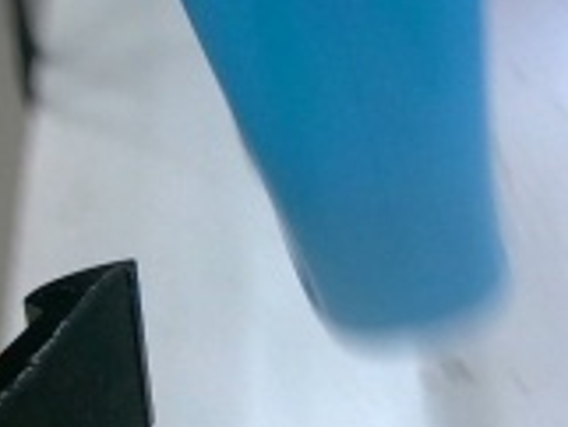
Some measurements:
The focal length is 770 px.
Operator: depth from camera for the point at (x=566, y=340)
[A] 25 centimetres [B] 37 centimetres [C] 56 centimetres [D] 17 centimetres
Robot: A
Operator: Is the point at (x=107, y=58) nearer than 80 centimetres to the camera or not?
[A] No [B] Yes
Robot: B
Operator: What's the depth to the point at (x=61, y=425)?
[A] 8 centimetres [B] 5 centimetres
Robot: A
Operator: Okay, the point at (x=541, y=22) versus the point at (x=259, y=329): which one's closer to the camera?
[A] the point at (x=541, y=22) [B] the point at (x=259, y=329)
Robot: B
